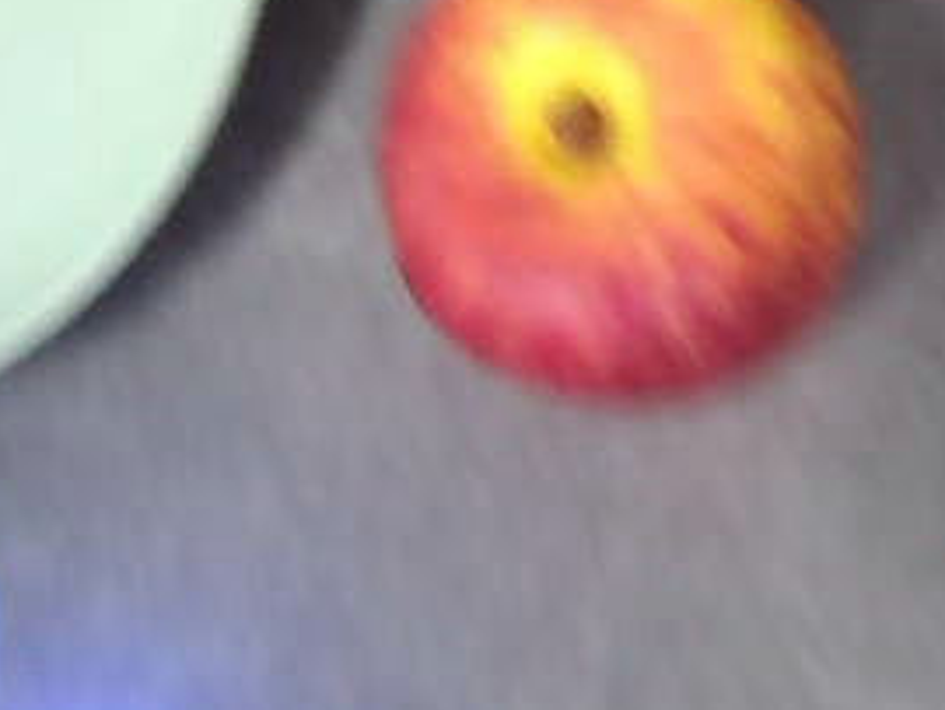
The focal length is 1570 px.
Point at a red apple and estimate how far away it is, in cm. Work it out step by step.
Pixel: (628, 124)
Opposite edges: (383, 157), (862, 157)
Size in the image = 862 - 383 = 479 px
Actual size ≈ 6.9 cm
Depth = focal length × actual size / size in the image = 1570 × 6.9 / 479 = 22.6 cm
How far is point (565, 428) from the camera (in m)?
0.28
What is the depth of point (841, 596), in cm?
26.4
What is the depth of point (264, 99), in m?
0.30
